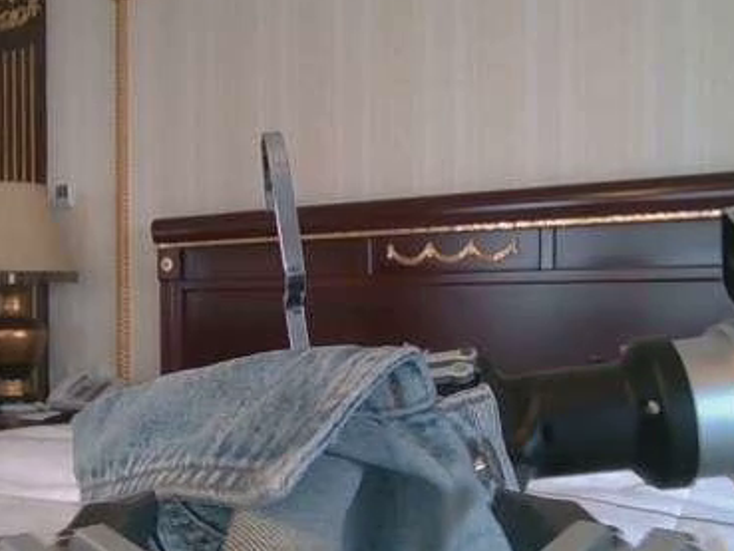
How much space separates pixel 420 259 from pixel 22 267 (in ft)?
3.906

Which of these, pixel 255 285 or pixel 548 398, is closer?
pixel 548 398

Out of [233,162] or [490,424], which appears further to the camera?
[233,162]

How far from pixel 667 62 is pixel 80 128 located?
180.5 cm

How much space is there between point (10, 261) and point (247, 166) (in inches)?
30.16

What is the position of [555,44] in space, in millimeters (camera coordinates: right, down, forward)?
(445, -549, 1972)

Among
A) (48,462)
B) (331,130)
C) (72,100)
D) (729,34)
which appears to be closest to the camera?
(48,462)

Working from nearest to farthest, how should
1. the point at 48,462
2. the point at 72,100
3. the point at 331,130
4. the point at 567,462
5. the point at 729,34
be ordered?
1. the point at 567,462
2. the point at 48,462
3. the point at 729,34
4. the point at 331,130
5. the point at 72,100

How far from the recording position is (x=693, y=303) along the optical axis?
5.945 ft

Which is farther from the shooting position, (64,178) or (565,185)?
(64,178)

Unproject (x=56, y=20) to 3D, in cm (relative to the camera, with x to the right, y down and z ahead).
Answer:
(-107.7, -88.4, 267.6)

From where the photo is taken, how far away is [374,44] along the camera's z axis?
2.157 metres

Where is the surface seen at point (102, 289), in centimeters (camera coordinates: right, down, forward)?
(-88.8, 4.6, 255.6)

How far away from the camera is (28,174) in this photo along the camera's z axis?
271.2cm

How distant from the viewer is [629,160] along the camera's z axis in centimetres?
189.9

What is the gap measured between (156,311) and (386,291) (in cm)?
80.4

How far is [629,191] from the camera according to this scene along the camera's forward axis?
72.07 inches

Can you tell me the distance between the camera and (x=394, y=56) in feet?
6.996

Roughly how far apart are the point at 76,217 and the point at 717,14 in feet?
6.404

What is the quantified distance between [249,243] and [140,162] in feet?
1.739

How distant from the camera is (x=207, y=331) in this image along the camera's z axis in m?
2.344

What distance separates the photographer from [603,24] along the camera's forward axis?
76.00 inches

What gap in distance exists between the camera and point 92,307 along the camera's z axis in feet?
8.442
